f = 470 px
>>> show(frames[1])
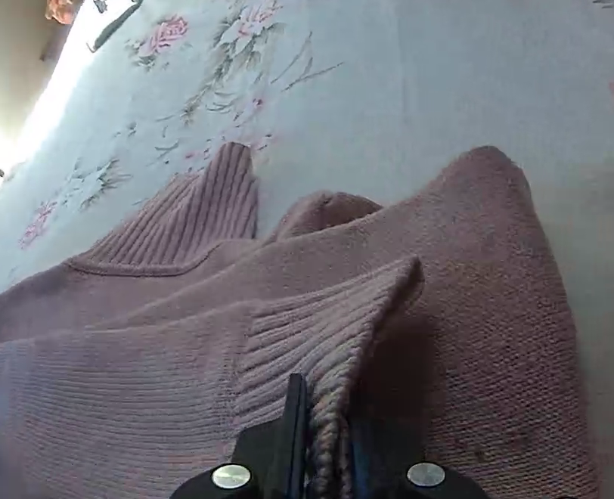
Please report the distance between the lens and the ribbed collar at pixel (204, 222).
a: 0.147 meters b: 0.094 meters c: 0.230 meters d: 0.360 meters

d

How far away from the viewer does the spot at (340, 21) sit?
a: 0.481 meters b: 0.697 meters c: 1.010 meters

a

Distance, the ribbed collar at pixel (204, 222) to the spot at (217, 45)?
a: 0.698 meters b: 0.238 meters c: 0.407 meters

c

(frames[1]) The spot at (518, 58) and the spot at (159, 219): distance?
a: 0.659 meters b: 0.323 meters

b

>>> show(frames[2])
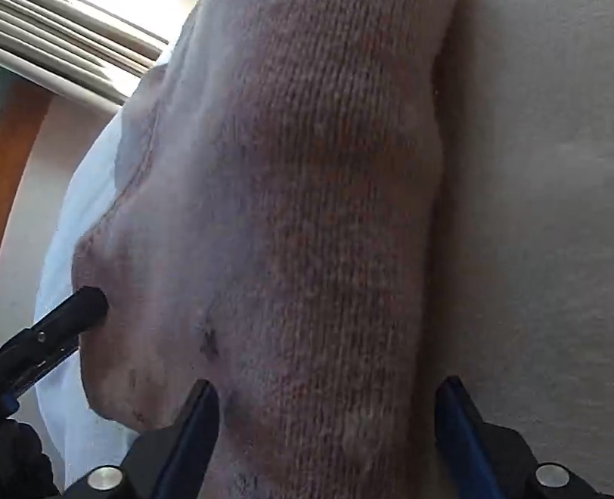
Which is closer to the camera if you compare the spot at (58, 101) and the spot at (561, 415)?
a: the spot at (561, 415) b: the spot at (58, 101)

a

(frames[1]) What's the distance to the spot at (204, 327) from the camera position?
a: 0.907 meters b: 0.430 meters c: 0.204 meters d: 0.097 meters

c

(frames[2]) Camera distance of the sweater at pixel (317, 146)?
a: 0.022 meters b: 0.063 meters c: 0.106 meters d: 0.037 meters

c

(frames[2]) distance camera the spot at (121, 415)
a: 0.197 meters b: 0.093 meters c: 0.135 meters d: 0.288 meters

a

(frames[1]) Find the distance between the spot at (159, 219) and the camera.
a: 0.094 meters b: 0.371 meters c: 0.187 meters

b

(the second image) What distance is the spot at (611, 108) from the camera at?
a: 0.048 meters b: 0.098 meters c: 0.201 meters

b

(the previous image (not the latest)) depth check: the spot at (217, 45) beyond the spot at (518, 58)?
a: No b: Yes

b

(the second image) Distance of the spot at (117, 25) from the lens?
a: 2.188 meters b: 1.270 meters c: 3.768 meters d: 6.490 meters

b

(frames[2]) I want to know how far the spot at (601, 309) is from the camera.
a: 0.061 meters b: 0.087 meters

b

